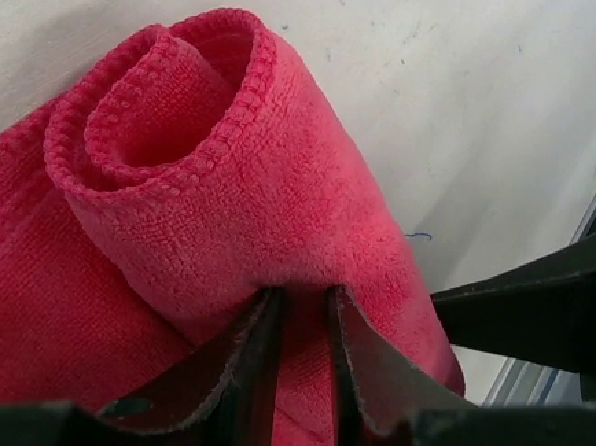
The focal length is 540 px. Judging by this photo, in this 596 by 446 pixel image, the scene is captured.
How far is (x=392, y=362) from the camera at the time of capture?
9.0cm

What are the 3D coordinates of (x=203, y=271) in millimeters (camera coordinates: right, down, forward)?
(-21, 11, 121)

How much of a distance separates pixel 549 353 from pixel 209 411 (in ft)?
0.565

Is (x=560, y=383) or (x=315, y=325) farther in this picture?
(x=560, y=383)

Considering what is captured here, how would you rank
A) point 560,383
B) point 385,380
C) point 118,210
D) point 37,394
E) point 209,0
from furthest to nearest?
point 560,383 → point 209,0 → point 37,394 → point 118,210 → point 385,380

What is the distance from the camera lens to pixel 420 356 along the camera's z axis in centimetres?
16.4

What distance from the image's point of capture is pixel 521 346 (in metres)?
0.202

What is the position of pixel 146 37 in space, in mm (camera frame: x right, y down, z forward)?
(-35, -43, 124)

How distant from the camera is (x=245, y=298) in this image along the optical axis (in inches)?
5.15

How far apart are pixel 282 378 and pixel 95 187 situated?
0.240 ft

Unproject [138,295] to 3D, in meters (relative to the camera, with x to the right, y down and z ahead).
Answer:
(-0.040, 0.018, 0.138)

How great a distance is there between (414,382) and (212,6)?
124mm

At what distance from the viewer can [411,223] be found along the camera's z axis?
0.240 m

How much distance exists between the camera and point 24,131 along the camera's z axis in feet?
0.410

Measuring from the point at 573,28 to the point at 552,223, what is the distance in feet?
0.435

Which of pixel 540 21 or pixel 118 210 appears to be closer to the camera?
pixel 118 210

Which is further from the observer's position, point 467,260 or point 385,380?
point 467,260

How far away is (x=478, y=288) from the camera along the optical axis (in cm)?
19.1

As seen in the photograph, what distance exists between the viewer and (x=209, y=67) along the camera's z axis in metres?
0.124

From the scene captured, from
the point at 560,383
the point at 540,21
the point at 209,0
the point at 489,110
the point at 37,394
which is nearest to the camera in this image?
the point at 37,394

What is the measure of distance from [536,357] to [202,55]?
6.59 inches

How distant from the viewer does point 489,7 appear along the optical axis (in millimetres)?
264
